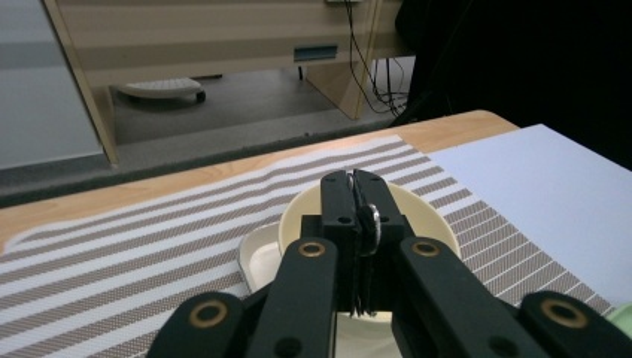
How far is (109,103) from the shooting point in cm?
146.7

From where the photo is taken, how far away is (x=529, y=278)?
284mm

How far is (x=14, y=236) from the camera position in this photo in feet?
0.950

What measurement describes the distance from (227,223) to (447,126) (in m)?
0.398

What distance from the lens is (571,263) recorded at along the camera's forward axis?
0.303 metres

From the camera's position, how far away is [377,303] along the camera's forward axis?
0.082 m

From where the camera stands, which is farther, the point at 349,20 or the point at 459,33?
the point at 349,20

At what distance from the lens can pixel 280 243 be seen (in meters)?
0.205

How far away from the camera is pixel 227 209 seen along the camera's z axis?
0.315m

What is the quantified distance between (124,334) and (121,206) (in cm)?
15.1

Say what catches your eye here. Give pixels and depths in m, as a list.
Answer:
- metal spoon (367,224): 0.081 m

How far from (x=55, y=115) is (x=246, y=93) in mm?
947

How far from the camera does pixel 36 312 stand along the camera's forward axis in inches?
8.79

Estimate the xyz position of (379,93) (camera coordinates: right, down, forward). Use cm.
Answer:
(35.2, -48.3, 181.9)

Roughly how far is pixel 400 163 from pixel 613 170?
30.6cm

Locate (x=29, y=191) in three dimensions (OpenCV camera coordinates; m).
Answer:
(-0.991, 0.044, 1.105)

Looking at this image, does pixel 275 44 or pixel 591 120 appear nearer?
pixel 591 120

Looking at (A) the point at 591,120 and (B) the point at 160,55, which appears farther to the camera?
(B) the point at 160,55
